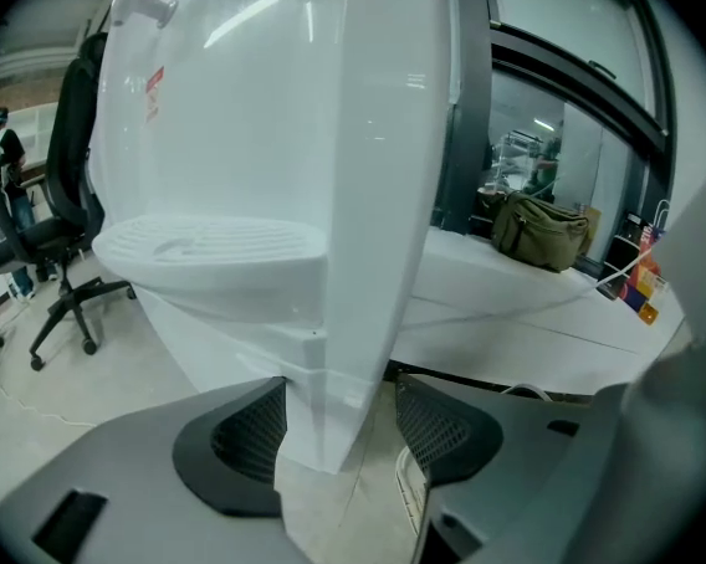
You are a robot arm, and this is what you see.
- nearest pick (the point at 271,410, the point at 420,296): the point at 271,410
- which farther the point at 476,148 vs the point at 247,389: the point at 476,148
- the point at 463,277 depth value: 12.9 inches
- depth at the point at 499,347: 14.2 inches
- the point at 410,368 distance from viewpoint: 18.1 inches
